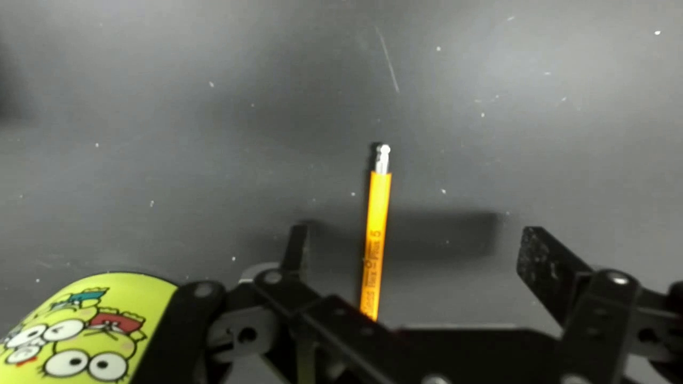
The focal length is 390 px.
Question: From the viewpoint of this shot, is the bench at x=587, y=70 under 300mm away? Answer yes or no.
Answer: Yes.

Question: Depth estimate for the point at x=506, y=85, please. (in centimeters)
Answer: 16.1cm.

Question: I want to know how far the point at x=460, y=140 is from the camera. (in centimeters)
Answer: 16.5cm.

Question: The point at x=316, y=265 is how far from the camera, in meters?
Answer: 0.175m.

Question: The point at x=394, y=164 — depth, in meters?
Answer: 0.165m.

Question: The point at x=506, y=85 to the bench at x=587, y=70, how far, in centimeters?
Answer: 3.5cm.

